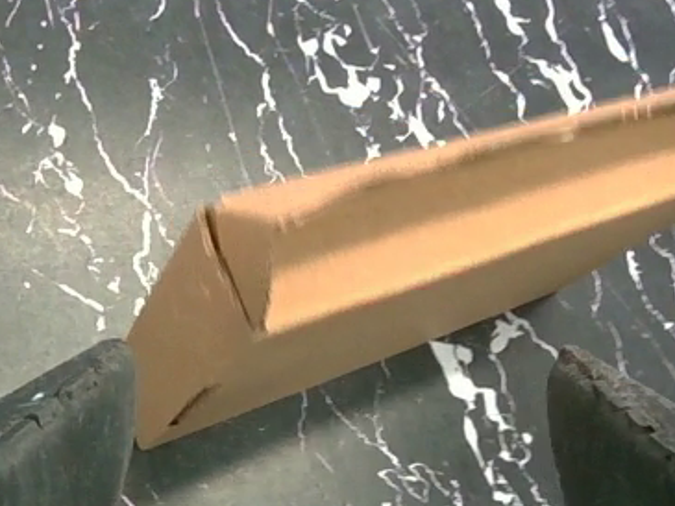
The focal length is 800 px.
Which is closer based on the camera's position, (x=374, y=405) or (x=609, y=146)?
(x=609, y=146)

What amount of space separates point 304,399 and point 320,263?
0.144 metres

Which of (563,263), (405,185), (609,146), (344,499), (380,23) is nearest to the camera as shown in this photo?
(405,185)

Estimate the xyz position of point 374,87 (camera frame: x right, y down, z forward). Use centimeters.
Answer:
(1.8, -7.7, 37.5)

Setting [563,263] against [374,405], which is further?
[374,405]

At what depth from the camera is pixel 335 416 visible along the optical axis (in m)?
0.302

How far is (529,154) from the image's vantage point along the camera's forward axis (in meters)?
0.191

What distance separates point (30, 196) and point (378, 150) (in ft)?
0.489

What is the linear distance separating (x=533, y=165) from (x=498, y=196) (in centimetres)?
1.3

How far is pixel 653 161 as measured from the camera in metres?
0.216

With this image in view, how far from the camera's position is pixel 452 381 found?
1.071 feet

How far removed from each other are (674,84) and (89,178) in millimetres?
341

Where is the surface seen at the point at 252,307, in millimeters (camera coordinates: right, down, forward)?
(-17, 11, 164)

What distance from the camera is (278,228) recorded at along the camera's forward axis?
15.4 centimetres

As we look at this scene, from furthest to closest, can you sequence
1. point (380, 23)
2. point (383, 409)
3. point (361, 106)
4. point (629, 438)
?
point (380, 23) > point (361, 106) > point (383, 409) > point (629, 438)

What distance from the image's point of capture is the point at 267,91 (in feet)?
1.151

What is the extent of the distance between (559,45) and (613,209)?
258mm

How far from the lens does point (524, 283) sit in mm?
274

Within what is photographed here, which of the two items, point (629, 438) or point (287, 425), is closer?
point (629, 438)

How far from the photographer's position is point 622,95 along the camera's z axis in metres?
0.442

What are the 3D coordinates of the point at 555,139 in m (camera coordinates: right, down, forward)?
(0.053, -0.028, 0.195)

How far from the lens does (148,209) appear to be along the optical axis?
12.09 inches

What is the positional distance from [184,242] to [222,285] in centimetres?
1.8
